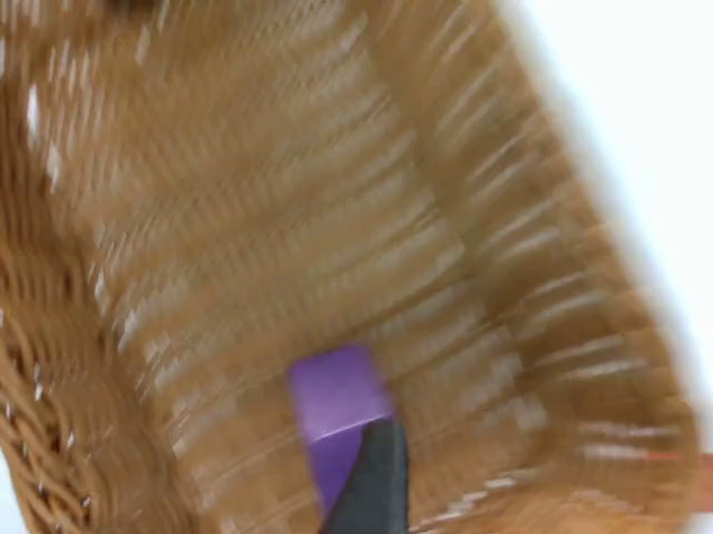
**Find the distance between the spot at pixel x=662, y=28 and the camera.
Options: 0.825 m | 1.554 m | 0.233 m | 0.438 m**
0.438 m

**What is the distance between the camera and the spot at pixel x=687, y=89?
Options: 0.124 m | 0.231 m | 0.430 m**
0.430 m

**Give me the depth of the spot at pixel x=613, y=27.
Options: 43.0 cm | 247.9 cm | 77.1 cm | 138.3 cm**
43.0 cm

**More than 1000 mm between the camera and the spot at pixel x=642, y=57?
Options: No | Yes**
No

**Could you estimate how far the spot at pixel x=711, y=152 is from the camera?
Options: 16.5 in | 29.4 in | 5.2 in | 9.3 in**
16.5 in

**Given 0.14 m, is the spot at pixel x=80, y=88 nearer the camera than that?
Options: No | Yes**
No

